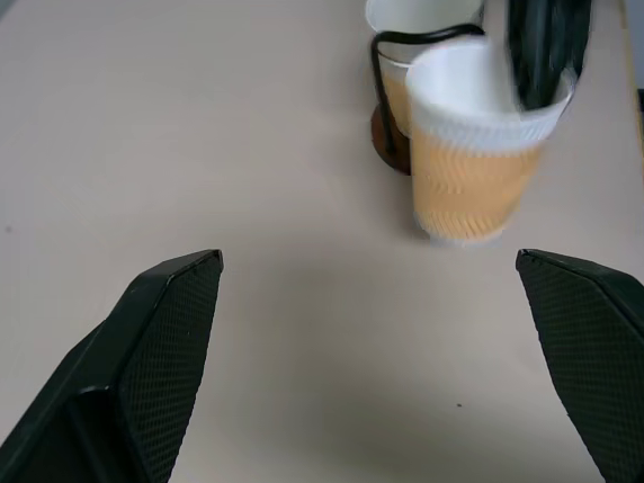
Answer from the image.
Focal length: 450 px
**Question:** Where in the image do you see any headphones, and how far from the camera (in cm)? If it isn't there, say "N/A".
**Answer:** N/A

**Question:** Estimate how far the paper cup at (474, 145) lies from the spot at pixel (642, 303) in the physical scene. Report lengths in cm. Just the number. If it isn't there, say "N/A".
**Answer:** 13.9

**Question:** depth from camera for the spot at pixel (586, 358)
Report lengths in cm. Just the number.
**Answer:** 7.8

